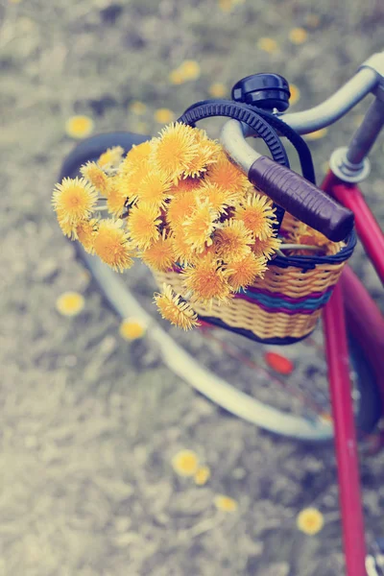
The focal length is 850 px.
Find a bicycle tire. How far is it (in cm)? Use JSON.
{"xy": [187, 360], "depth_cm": 135.9}
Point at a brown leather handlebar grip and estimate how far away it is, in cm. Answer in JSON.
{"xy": [301, 199], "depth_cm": 72.5}
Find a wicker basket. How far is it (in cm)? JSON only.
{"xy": [277, 294], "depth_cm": 84.0}
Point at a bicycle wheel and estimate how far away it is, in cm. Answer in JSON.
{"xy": [230, 351], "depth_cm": 140.7}
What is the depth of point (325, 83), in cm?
177.9
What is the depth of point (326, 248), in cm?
88.3
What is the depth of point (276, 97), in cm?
81.9
